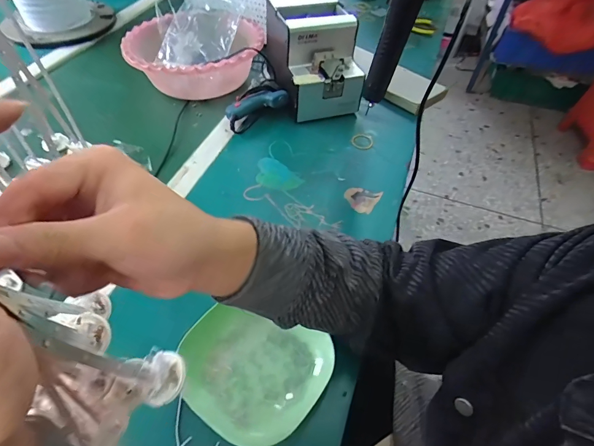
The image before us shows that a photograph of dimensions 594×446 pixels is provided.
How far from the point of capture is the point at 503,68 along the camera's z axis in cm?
209.6

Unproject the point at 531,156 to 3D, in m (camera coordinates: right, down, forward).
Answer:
(1.214, -0.341, 1.898)

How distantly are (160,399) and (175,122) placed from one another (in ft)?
1.729

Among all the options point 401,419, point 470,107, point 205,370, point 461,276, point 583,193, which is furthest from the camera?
point 470,107

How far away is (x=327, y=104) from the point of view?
0.651 m

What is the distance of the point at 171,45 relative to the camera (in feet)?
2.445

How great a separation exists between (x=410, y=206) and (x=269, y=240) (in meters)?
1.437

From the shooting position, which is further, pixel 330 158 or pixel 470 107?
pixel 470 107

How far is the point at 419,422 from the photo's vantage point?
487 mm

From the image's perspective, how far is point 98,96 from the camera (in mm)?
735

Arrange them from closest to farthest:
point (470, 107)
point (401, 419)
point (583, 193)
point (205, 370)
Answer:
point (205, 370)
point (401, 419)
point (583, 193)
point (470, 107)

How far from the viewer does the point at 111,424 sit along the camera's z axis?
0.272 meters

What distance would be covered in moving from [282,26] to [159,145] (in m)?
0.300

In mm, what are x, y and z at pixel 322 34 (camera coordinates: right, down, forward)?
(42, -313, 611)

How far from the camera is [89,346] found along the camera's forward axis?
28.7 cm

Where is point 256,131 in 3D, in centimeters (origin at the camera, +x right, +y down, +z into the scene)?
(-7.1, -15.8, 63.7)

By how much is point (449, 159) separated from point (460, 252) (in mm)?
1685

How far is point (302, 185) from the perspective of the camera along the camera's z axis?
1.833 ft

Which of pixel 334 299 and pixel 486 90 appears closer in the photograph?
pixel 334 299

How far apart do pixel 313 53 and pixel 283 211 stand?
0.943 ft

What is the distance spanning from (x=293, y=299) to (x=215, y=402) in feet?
0.504

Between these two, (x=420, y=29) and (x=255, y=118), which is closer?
(x=255, y=118)

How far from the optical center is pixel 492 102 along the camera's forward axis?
2.265 m
